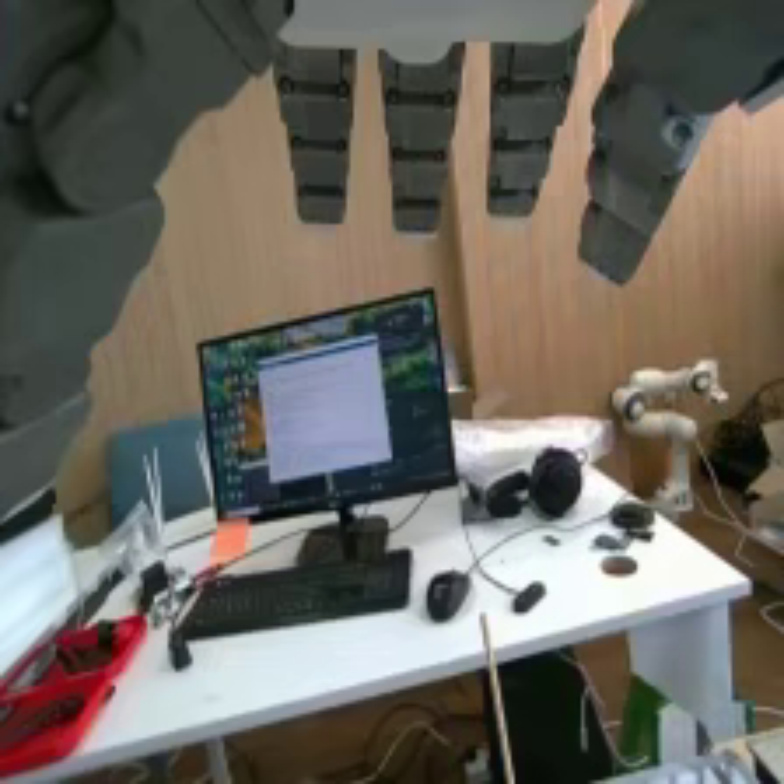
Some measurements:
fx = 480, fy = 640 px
1. Sweeping upward from the bottom border of the picture, would the mouse be reached after the monitor? Return JSON.
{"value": "no"}
2. Which direction should the monitor be nudged, left or right, to bring it sideways toward the mouse in the picture? Return JSON.
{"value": "right"}
3. Sorting by position in the frame with the highest in the image listed first, which of the monitor or the mouse comes first? Return JSON.
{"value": "the monitor"}
4. In the image, which direction should the monitor be nudged to increase its distance from the mouse, left or right? Return JSON.
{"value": "left"}
